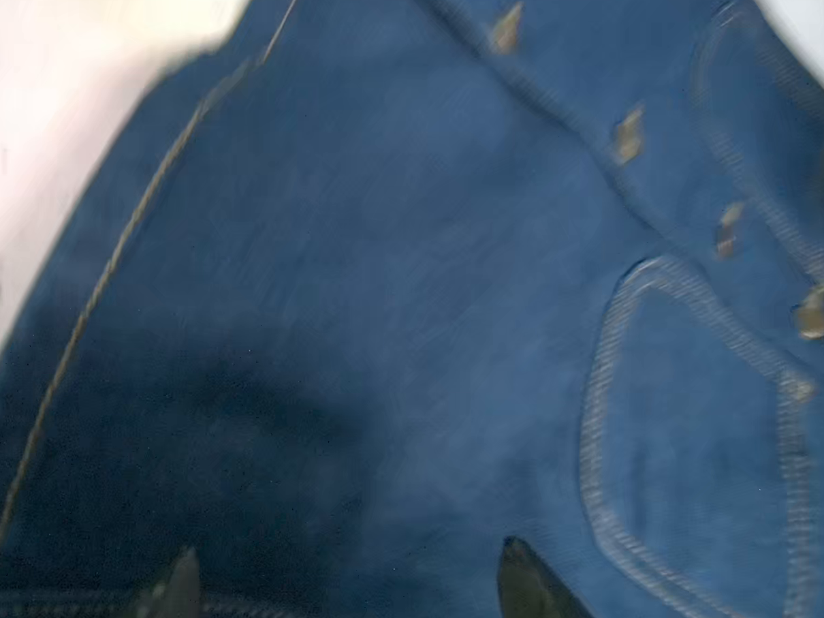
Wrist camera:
Q1. What distance is the denim from the robot's fingertips? In cm, please. A rough figure will do.
A1. 6 cm

